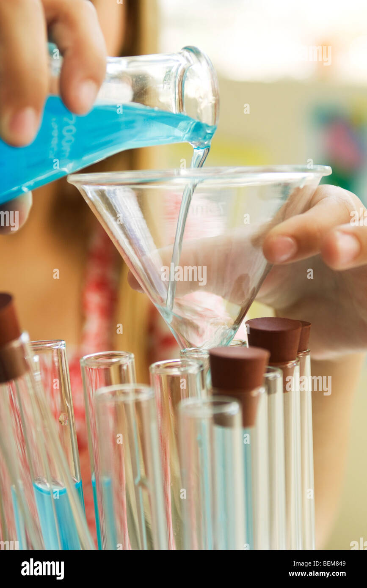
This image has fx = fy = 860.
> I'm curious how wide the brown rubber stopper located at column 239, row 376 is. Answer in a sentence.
The brown rubber stopper located at column 239, row 376 has a width of 2 centimetres.
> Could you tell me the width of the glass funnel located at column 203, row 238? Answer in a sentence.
The breadth of the glass funnel located at column 203, row 238 is about 8 centimetres.
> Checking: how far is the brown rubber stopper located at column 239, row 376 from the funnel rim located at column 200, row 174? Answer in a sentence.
Going straight from the brown rubber stopper located at column 239, row 376 to the funnel rim located at column 200, row 174 covers 8 centimetres.
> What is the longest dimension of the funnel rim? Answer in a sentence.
The span of the funnel rim along its longest direction is 10 centimetres.
